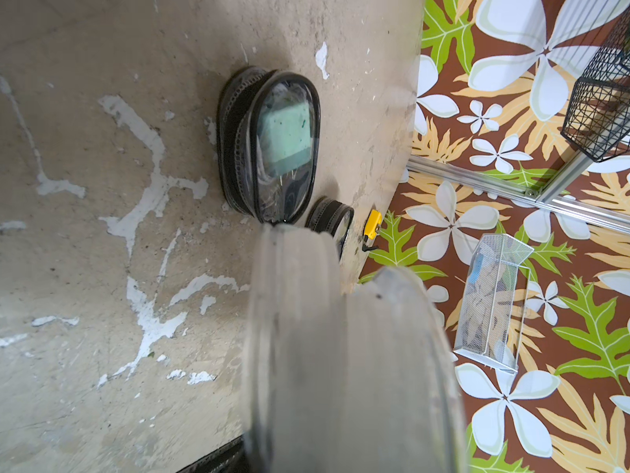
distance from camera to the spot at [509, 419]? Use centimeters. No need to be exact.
57 cm
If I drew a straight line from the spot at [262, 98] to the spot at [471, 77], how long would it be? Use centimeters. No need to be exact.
58 cm
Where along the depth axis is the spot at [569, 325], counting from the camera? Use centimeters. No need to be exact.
59 cm
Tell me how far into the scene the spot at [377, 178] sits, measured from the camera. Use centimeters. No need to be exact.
55 cm
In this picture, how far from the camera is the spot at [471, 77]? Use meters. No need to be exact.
0.53 m
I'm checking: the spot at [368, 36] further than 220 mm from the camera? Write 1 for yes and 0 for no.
1
